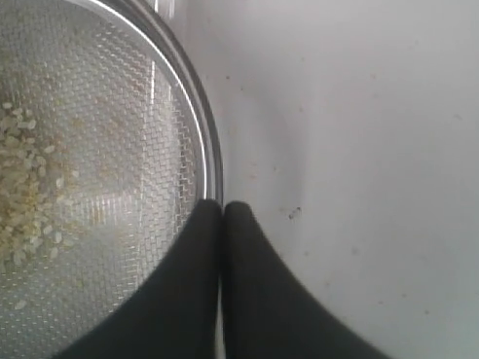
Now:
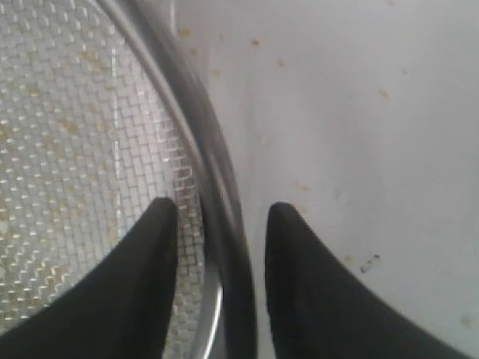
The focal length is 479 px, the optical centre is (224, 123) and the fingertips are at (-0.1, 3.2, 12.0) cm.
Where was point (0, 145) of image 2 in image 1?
[72, 130]
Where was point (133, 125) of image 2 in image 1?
[153, 120]
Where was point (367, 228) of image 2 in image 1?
[292, 190]
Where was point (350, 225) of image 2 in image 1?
[282, 188]
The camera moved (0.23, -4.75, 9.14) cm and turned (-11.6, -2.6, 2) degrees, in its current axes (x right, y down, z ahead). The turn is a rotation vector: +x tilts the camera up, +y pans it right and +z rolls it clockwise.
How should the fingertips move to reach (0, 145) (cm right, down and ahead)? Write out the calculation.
Same point in image 1: (72, 130)
Lens distortion: small
With the camera's turn undone = (72, 130) rotated by (11.6, 2.6, -2) degrees = (92, 38)
Parallax in y = 38 − 145 = -107 px
Pixels from centre = 38 − 123 = -85 px
Depth = (focal length × move down − pixels from centre × move ahead) / parallax = (479 × (-4.75) − (-85) × 9.14) / (-107) = (-2275.25 − (-776.9)) / (-107) = -1498.35 / (-107) = 14.0 cm
Right of the camera = (x − centre x) × depth / focal length = (0 − 224) × 14.0 / 479 = -6.5 cm
Down from the camera = (y − centre y) × depth / focal length = (145 − 123) × 14.0 / 479 = 0.6 cm
Offset = (right, down, depth) − fingertips = (-6.5, 0.6, 14.0) − (-0.1, 3.2, 12.0) = (-6.4, -2.6, 2.0) cm
Is that point where the fingertips would close? no
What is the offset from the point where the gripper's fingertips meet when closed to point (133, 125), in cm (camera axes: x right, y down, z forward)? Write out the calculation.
Same point in image 1: (153, 120)
Lens distortion: small
With the camera's turn undone = (153, 120) rotated by (11.6, 2.6, -2) degrees = (172, 24)
Parallax in y = 24 − 125 = -101 px
Pixels from centre = 24 − 123 = -99 px
Depth = (focal length × move down − pixels from centre × move ahead) / parallax = (479 × (-4.75) − (-99) × 9.14) / (-101) = (-2275.25 − (-904.86)) / (-101) = -1370.39 / (-101) = 13.6 cm
Right of the camera = (x − centre x) × depth / focal length = (133 − 224) × 13.6 / 479 = -2.6 cm
Down from the camera = (y − centre y) × depth / focal length = (125 − 123) × 13.6 / 479 = 0.1 cm
Offset = (right, down, depth) − fingertips = (-2.6, 0.1, 13.6) − (-0.1, 3.2, 12.0) = (-2.5, -3.1, 1.6) cm
Is that point where the fingertips would close? no
